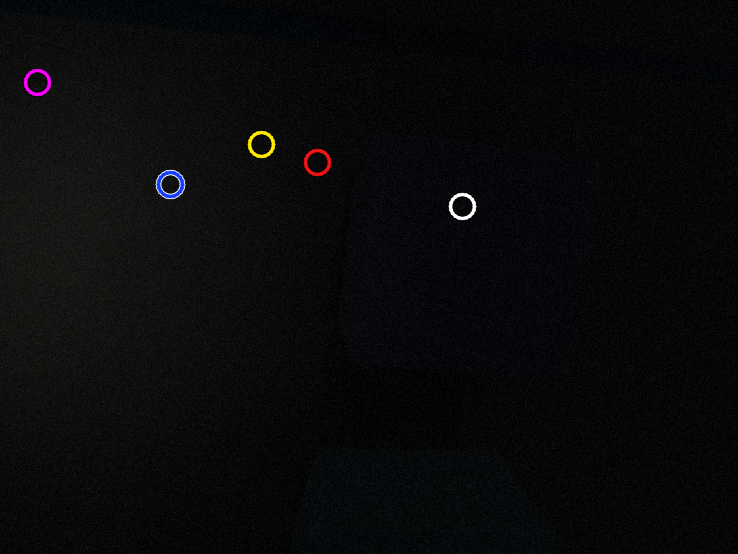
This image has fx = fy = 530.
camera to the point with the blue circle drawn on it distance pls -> Roughly 18.6 centimeters from the viewpoint.
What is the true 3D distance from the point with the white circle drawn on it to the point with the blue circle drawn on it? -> It comes to 10.6 centimeters.
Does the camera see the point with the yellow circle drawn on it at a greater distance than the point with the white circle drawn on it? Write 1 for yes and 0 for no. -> 1
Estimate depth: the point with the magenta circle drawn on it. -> Approximately 17.7 centimeters.
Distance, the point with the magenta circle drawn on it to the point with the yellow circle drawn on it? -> Somewhere around 7.6 centimeters.
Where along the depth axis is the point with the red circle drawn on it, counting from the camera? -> It's 19.0 centimeters away.
